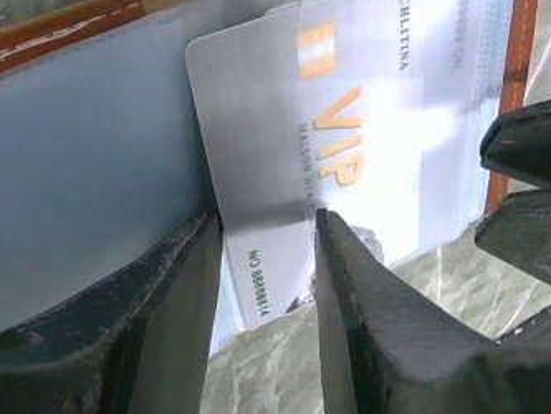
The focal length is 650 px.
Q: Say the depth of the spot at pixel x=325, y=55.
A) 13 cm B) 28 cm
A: A) 13 cm
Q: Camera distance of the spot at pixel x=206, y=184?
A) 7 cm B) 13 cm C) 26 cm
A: B) 13 cm
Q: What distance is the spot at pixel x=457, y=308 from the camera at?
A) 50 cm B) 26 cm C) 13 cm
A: B) 26 cm
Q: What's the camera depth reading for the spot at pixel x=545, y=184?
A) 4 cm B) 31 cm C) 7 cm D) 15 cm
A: D) 15 cm
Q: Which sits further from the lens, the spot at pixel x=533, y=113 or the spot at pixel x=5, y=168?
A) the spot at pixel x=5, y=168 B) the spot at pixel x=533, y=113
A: B) the spot at pixel x=533, y=113
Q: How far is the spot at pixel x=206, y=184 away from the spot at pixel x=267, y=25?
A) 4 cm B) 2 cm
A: A) 4 cm
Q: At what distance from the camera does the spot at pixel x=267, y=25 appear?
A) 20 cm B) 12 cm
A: B) 12 cm
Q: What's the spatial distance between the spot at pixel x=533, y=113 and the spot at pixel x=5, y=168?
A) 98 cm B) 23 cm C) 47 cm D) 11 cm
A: D) 11 cm
